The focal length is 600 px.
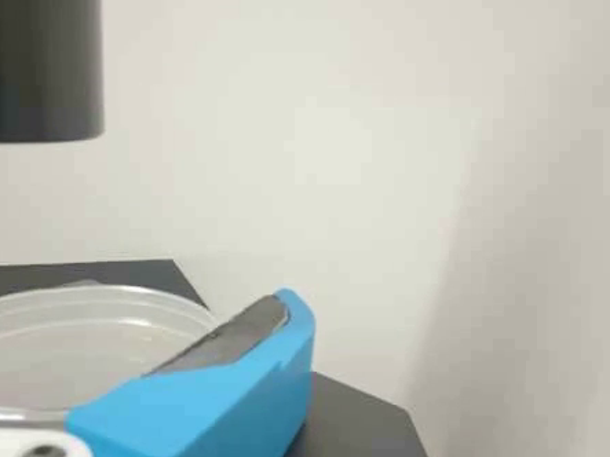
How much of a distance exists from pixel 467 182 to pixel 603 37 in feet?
0.297

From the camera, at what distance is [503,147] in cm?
30.6

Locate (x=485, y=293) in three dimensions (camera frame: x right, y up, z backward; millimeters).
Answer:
(94, -34, -324)

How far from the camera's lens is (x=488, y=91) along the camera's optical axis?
1.015 feet

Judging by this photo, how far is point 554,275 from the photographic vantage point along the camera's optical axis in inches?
11.24

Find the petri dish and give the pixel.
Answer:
(57, 350)

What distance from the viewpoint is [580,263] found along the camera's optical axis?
0.273m

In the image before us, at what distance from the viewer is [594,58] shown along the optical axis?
267mm

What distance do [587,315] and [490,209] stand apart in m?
0.070

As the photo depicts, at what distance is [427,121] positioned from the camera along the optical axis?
339 millimetres

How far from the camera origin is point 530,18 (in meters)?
0.289

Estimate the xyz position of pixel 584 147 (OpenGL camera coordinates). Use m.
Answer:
(0.120, 0.035, -0.273)

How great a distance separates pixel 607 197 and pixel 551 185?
2.7 cm

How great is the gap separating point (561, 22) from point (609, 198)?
81mm

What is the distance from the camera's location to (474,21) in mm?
309
